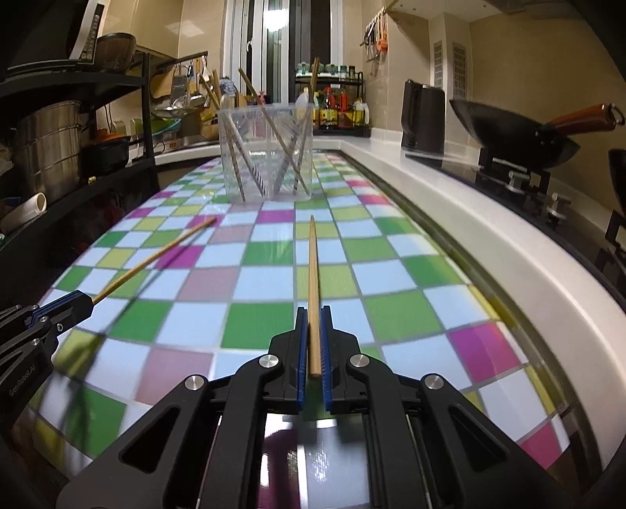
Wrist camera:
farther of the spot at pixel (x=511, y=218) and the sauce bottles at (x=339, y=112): sauce bottles at (x=339, y=112)
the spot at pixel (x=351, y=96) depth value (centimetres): 118.9
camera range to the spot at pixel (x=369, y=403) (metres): 0.060
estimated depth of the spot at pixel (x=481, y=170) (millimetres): 426
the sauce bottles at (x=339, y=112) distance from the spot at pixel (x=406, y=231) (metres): 1.190
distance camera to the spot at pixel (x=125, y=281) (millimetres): 174
